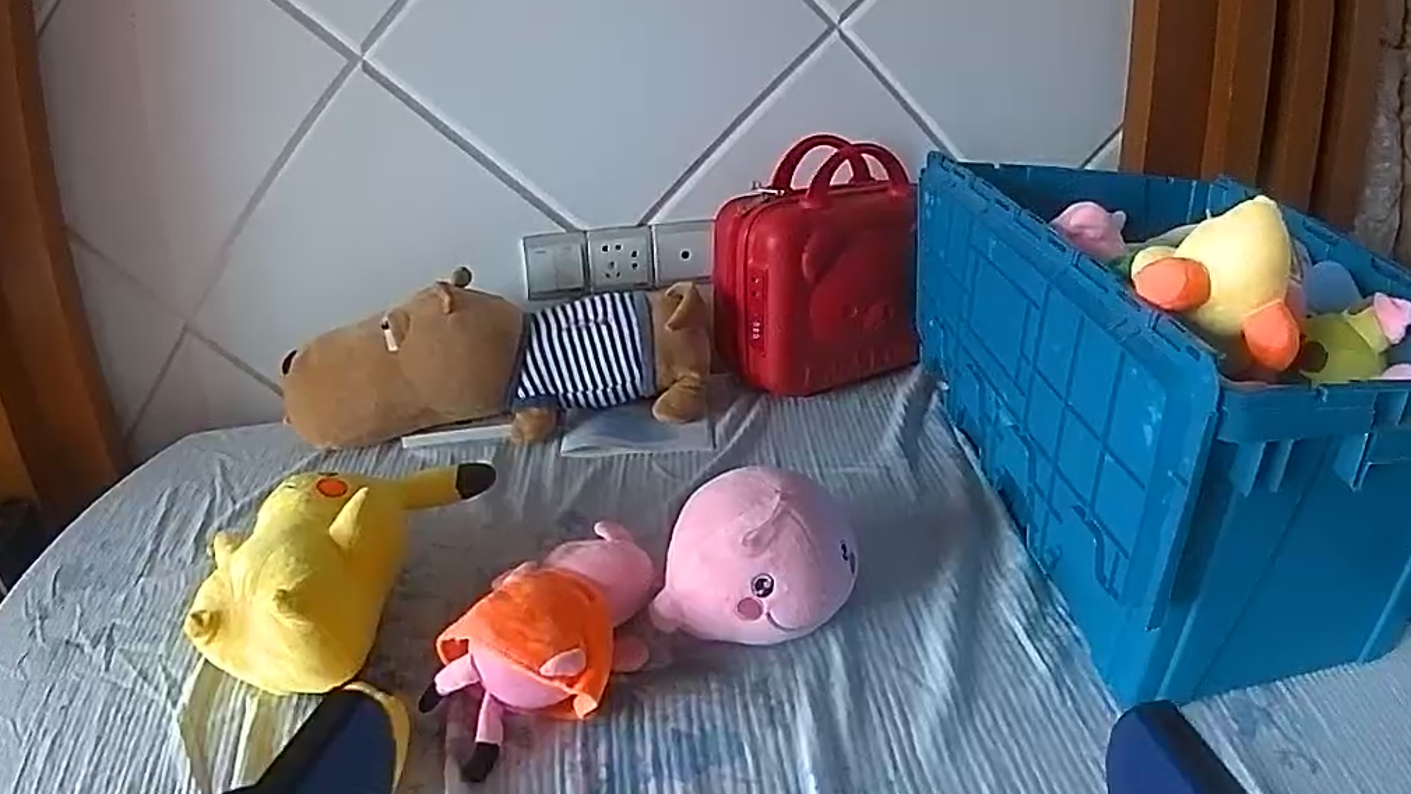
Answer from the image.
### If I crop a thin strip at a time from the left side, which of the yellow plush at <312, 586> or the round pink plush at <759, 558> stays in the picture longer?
The round pink plush

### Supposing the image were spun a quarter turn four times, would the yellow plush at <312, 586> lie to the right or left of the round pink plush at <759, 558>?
Left

